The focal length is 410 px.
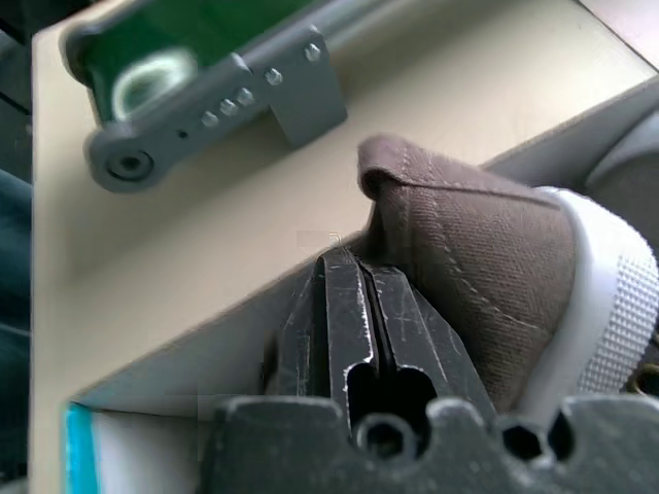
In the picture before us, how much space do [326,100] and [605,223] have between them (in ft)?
0.467

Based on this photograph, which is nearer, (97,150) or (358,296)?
(358,296)

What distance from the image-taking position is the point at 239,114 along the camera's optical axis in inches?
7.57

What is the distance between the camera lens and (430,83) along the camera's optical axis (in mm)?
196

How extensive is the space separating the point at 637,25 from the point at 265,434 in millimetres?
211

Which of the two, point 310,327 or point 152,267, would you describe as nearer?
point 310,327

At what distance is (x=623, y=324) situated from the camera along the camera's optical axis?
90 mm

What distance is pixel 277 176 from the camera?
0.680ft

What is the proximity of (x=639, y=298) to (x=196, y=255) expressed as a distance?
0.173m

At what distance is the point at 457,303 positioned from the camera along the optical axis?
0.261 ft

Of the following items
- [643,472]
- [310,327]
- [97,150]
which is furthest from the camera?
[97,150]

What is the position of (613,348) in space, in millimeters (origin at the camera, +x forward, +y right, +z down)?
(86, 61, 22)

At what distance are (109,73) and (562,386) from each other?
0.236 metres

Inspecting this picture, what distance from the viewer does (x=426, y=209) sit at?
3.28 inches

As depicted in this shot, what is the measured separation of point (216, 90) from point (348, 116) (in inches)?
2.64

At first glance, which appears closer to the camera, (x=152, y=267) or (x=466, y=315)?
(x=466, y=315)

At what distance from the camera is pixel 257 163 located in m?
0.215

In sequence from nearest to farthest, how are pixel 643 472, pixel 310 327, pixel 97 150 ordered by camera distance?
pixel 643 472 → pixel 310 327 → pixel 97 150

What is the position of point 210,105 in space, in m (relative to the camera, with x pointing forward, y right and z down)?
(0.184, -0.052, -0.064)

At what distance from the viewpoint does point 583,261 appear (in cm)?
8.4

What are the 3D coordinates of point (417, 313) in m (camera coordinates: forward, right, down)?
(0.071, 0.016, 0.012)

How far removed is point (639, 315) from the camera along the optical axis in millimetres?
93

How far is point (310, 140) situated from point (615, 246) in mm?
150
